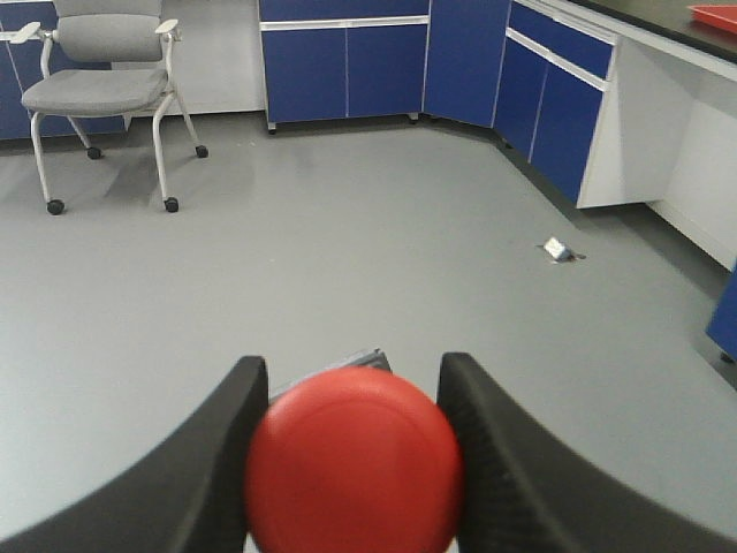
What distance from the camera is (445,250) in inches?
77.98

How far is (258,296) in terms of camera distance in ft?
5.771

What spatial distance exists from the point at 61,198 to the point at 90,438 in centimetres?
129.7

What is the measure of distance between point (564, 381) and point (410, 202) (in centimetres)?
100.4

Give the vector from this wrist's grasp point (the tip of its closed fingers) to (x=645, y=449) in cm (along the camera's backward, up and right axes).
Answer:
(-119.2, -42.4, 66.1)

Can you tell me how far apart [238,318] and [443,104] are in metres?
1.711

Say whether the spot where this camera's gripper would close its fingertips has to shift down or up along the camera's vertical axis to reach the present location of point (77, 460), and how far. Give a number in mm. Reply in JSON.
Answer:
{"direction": "down", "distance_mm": 435}

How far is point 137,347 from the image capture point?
61.90 inches

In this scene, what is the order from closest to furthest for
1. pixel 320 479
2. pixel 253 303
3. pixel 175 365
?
pixel 320 479, pixel 175 365, pixel 253 303

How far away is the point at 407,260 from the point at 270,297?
0.486 meters

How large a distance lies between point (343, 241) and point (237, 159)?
0.862 meters

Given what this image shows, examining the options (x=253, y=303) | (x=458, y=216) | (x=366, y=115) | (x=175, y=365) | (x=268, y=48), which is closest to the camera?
(x=175, y=365)

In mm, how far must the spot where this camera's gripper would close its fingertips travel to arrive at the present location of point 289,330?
1536

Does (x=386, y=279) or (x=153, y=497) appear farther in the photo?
(x=386, y=279)

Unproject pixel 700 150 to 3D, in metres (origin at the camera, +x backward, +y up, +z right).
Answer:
(-1.944, 0.344, 1.166)

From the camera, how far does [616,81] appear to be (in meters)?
1.837

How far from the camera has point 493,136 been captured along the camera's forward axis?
281.6 cm

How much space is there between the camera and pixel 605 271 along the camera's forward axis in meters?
1.890

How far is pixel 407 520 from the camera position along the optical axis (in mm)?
92

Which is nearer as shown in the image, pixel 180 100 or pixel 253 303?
pixel 253 303

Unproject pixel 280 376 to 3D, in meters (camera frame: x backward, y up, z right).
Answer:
(-1.485, -0.326, -0.199)

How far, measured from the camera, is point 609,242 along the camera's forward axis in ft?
6.664

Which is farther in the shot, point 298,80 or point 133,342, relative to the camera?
point 298,80

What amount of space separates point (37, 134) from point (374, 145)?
141.5 cm

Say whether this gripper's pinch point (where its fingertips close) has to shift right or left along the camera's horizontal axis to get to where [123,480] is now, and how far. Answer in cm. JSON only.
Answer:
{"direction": "left", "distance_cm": 2.9}

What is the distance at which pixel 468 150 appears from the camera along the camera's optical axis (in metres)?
2.681

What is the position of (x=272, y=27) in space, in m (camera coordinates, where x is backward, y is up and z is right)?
(-2.580, 1.016, -0.381)
